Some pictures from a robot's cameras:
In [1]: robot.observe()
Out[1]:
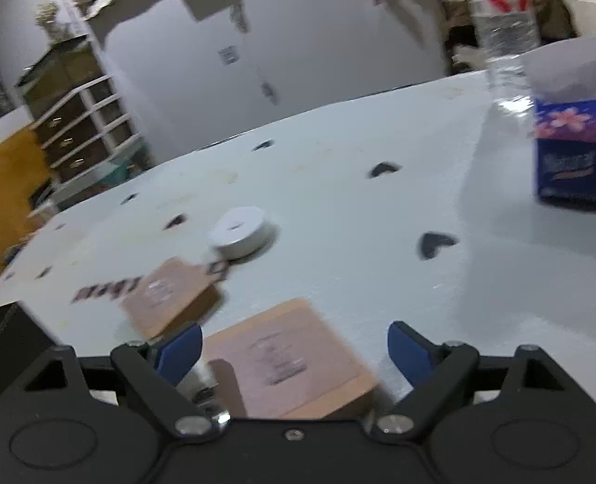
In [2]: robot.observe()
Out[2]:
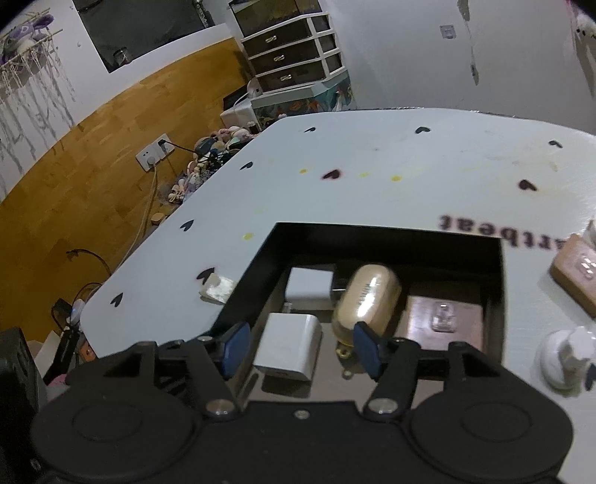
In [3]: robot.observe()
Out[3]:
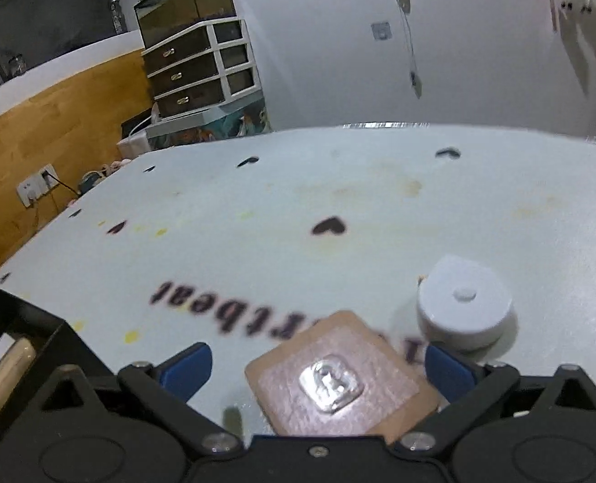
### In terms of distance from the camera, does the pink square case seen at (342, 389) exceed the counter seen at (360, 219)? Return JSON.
{"result": false}

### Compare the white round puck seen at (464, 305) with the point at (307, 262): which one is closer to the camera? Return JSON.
{"result": "white round puck seen at (464, 305)"}

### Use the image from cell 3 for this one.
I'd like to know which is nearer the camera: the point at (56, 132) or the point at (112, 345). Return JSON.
{"result": "point at (112, 345)"}

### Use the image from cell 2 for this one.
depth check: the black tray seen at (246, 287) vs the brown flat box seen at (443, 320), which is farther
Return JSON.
{"result": "black tray"}

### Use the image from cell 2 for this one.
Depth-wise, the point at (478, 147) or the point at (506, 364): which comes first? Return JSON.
{"result": "point at (506, 364)"}

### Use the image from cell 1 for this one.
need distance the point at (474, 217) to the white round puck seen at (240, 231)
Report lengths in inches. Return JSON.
{"result_in": 6.6}

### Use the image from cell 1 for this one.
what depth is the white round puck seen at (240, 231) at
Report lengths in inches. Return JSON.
{"result_in": 10.3}

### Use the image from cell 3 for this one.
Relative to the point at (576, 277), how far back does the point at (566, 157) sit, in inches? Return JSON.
{"result_in": 4.5}

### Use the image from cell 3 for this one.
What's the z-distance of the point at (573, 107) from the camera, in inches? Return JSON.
{"result_in": 25.1}

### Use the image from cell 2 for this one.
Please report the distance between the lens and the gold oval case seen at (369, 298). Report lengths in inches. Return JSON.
{"result_in": 7.8}

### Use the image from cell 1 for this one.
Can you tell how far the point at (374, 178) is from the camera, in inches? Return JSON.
{"result_in": 11.1}

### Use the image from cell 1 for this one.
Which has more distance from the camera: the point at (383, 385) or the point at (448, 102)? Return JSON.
{"result": "point at (448, 102)"}

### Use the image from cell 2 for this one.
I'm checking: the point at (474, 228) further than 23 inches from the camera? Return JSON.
{"result": false}

